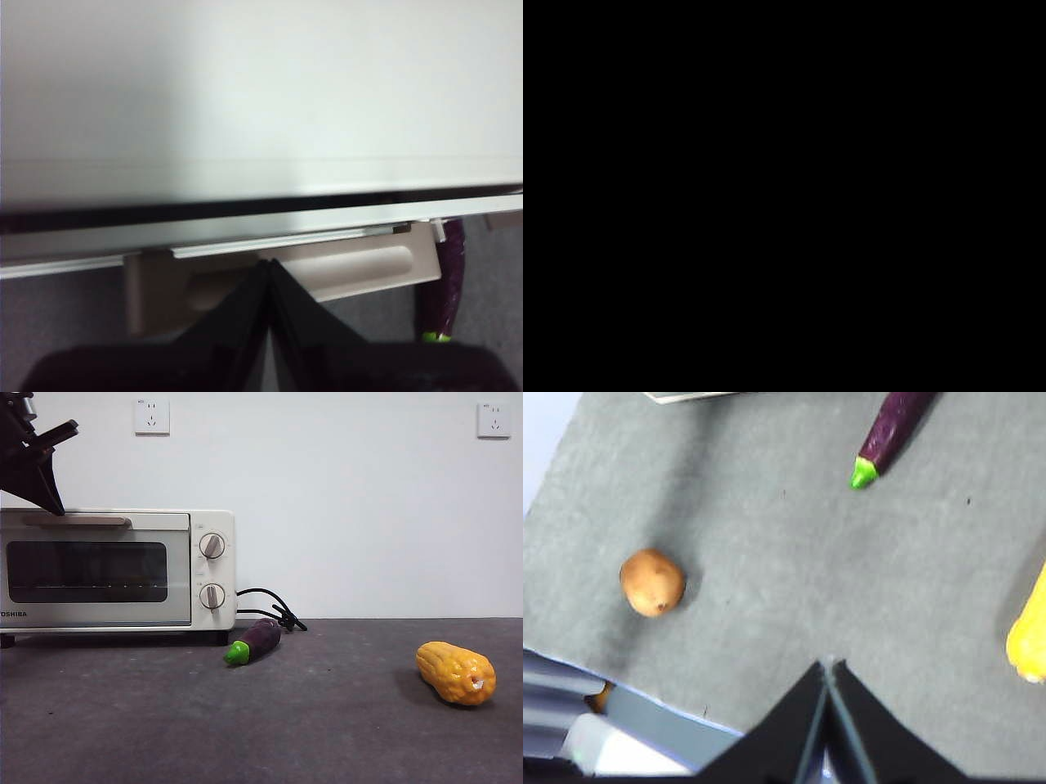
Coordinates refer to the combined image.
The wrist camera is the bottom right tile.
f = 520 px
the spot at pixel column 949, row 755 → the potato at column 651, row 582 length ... 359 millimeters
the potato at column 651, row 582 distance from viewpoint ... 589 millimeters
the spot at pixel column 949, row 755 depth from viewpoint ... 390 millimeters
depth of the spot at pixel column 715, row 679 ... 558 millimeters
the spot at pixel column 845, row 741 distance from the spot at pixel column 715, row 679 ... 472 millimeters
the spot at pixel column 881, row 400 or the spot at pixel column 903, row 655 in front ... the spot at pixel column 903, row 655
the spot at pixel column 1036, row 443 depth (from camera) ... 422 millimeters
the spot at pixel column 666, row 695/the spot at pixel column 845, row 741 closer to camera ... the spot at pixel column 845, row 741
